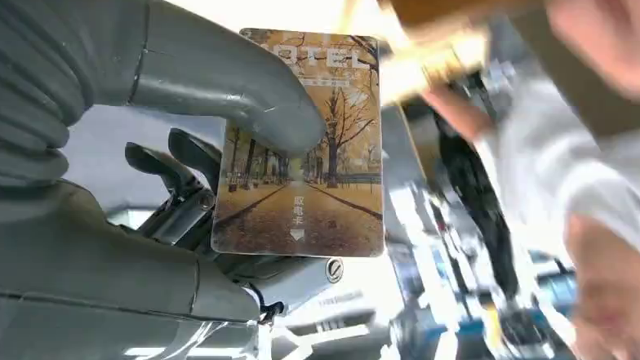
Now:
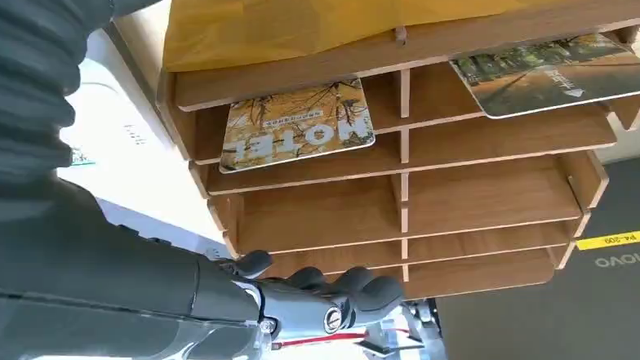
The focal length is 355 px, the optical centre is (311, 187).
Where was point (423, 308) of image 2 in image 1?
[447, 189]
